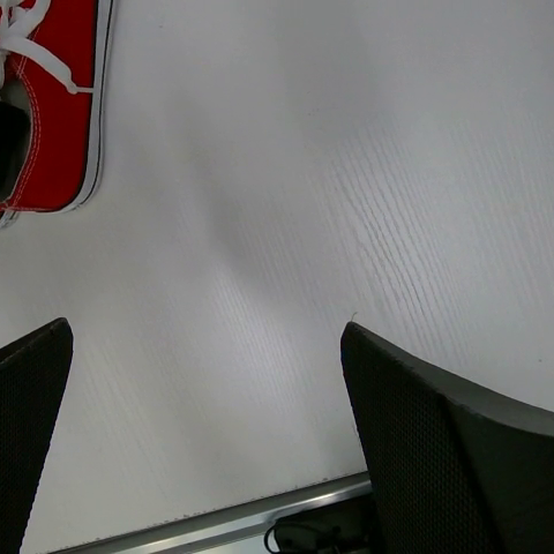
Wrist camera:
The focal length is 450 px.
[request] Reading the image line by line, starting at the top like a page of text, which of the red shoes seen at (55,115) or the metal rail seen at (223,525) comes later?
A) the metal rail
B) the red shoes
[reply] A
[request] Ranking the objects by how close they appear to the image's bottom edge, closest first, does the red shoes seen at (55,115) rank above the metal rail seen at (223,525)?
A) yes
B) no
[reply] B
[request] Someone behind the camera is looking at the red shoes seen at (55,115). Which way should they turn their head to see the metal rail seen at (223,525), left or right?
A) right
B) left
[reply] A
[request] If I tell someone standing where the camera is to look left of the metal rail seen at (223,525) to find the red shoes seen at (55,115), is that correct advice?
A) yes
B) no
[reply] A
